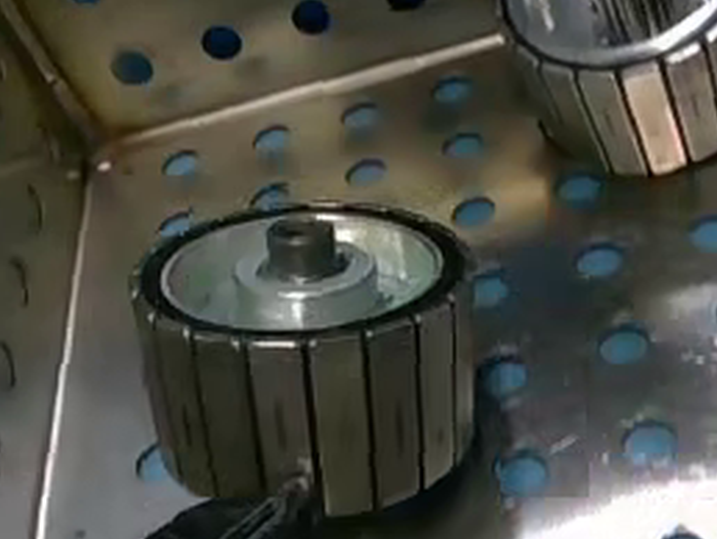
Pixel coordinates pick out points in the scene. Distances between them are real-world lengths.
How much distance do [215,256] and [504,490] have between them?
0.137ft

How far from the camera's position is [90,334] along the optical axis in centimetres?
16.3

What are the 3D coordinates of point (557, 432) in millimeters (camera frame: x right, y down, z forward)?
(23, 19, 127)

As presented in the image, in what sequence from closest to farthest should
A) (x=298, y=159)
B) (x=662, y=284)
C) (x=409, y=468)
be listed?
1. (x=409, y=468)
2. (x=662, y=284)
3. (x=298, y=159)

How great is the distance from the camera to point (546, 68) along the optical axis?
0.146 meters

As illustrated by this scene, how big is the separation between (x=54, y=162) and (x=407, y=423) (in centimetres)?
8.8

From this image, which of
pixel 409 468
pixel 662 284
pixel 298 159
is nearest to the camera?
pixel 409 468

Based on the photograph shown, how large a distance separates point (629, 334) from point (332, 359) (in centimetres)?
4.3

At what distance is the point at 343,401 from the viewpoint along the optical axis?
111 mm

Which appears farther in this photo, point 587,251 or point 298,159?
point 298,159

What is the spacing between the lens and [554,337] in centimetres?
13.6

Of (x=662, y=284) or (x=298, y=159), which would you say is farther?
(x=298, y=159)

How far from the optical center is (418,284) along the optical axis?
0.117 m

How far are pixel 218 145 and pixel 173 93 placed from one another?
0.040 feet

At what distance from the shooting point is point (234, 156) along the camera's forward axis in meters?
0.181

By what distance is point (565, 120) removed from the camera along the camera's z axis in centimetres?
15.1

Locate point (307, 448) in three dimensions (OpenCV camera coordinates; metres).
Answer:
(-0.005, 0.019, 0.113)

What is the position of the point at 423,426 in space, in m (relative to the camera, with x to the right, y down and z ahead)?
(0.007, 0.017, 0.116)

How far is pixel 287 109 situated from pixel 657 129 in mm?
65

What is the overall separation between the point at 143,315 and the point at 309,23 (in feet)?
0.263

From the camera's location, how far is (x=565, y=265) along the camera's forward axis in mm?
144

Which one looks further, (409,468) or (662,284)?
(662,284)

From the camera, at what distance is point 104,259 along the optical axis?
6.85 inches
